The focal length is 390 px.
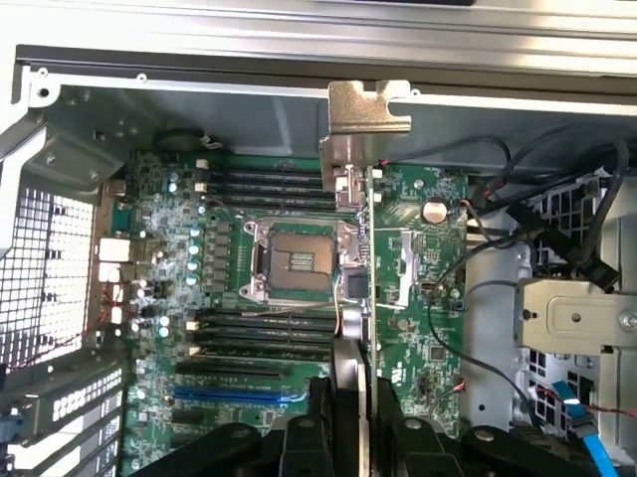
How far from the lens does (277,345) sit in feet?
1.097

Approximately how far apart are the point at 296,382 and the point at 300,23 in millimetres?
336

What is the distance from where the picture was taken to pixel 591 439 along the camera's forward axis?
21.8 centimetres

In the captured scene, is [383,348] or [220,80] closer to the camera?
[220,80]

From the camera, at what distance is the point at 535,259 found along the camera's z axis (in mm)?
331

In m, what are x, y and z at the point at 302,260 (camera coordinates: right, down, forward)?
(-0.013, 0.015, 0.340)

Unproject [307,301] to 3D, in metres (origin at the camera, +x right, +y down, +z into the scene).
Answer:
(-0.009, 0.050, 0.338)

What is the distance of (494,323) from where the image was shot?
351 millimetres

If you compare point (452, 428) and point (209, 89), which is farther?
point (452, 428)

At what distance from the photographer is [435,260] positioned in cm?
34.1

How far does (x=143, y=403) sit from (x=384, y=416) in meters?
0.301

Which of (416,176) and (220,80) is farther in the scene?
(416,176)

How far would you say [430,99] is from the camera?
0.197m

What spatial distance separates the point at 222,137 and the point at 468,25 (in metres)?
0.267

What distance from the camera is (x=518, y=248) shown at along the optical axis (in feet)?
1.161

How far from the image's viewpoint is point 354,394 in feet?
0.388

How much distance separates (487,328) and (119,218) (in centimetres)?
33.9

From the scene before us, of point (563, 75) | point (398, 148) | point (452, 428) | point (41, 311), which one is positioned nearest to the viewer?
point (563, 75)

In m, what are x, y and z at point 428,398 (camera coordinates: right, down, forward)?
(0.095, 0.134, 0.333)

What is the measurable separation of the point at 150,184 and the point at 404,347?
26.4cm

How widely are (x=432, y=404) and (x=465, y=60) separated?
0.321m

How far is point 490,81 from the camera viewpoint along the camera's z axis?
0.197m

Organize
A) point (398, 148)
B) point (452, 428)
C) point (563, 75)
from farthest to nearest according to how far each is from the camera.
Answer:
point (452, 428) → point (398, 148) → point (563, 75)
